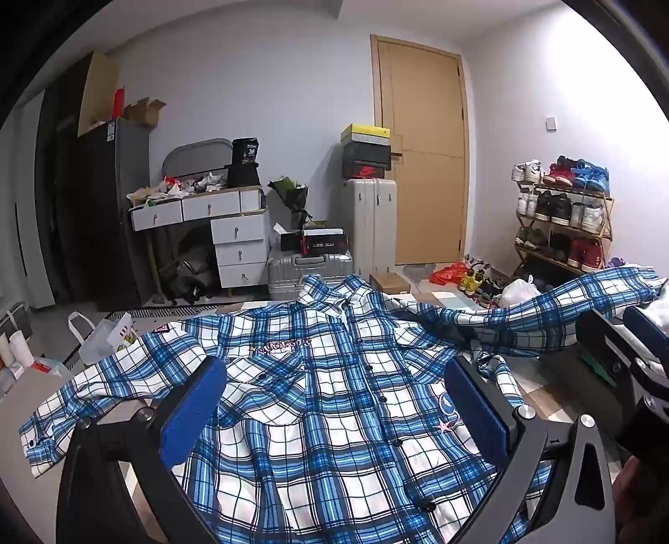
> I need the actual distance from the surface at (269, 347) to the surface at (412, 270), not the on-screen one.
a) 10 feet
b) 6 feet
b) 6 feet
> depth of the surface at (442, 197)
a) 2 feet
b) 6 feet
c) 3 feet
b) 6 feet
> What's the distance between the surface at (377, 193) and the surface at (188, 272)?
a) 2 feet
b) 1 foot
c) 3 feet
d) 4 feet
d) 4 feet
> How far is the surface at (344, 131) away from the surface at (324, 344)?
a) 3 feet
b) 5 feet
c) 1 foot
b) 5 feet
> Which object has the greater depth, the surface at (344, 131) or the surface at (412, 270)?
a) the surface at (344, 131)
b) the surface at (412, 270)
b) the surface at (412, 270)
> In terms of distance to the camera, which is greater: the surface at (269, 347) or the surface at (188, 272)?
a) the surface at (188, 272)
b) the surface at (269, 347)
a) the surface at (188, 272)
